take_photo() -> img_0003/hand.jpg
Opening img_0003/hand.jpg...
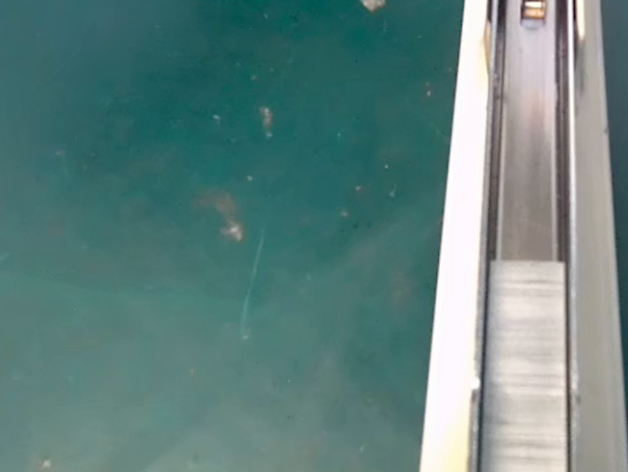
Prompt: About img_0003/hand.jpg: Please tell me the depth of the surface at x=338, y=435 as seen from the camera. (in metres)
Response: 0.130 m.

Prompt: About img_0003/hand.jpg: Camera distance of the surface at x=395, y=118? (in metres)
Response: 0.150 m.

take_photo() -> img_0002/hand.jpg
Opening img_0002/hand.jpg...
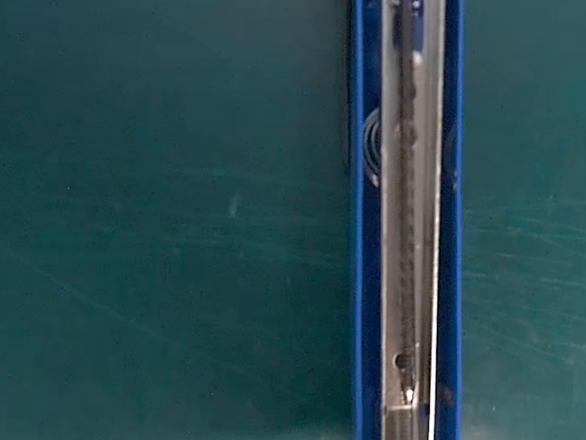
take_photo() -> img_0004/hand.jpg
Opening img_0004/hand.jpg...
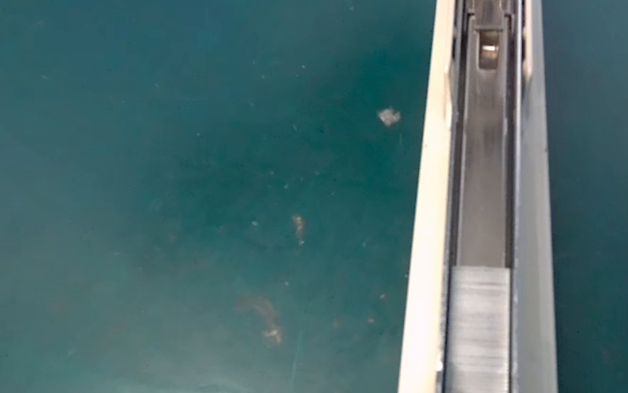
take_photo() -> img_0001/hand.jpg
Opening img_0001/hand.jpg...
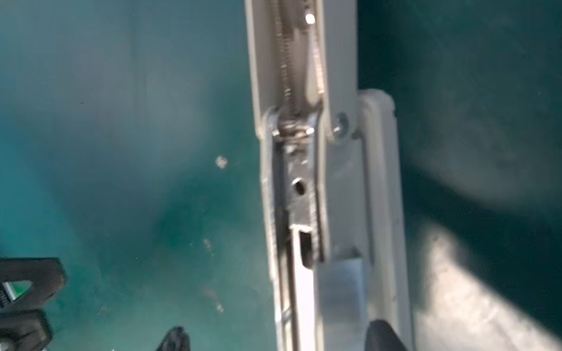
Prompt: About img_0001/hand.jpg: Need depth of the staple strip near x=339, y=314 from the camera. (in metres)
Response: 0.104 m.

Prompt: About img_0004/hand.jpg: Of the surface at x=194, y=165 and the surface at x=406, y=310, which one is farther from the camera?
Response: The surface at x=194, y=165.

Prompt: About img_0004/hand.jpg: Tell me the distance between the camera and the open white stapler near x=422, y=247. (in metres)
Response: 0.121 m.

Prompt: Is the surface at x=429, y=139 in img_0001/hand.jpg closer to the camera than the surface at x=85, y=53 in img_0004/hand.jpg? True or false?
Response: True.

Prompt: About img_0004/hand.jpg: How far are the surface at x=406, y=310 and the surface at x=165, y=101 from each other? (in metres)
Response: 0.098 m.

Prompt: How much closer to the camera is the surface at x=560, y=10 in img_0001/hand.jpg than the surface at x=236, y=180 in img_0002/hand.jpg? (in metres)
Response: 0.062 m.

